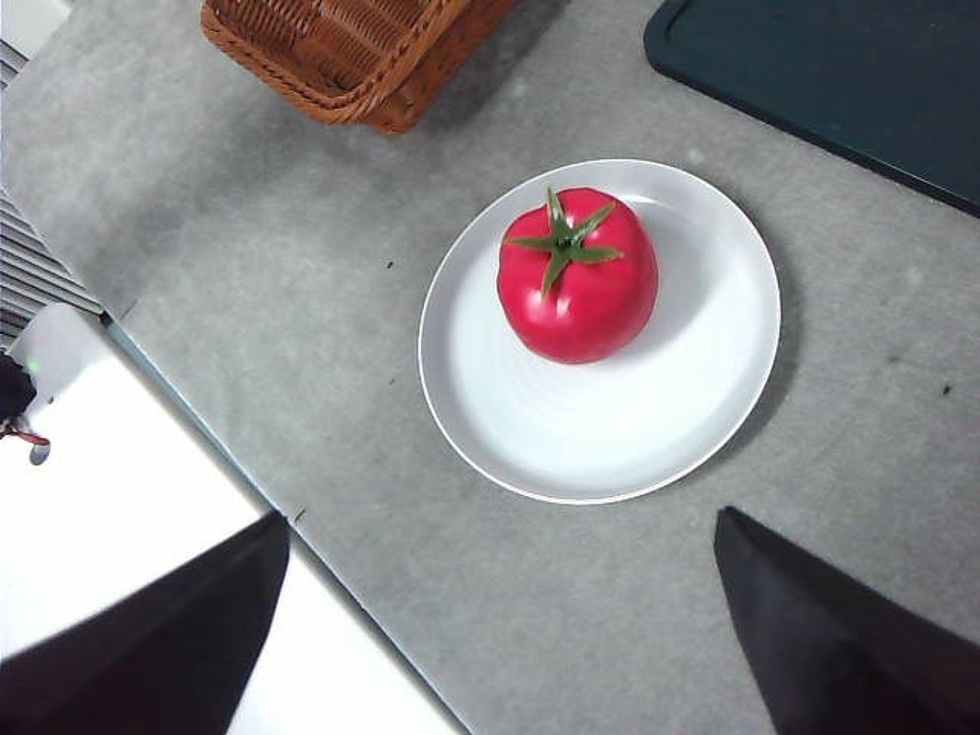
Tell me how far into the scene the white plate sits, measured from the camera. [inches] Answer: 13.6
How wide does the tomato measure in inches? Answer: 2.9
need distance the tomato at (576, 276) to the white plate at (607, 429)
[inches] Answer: 3.3
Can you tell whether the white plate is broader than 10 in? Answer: no
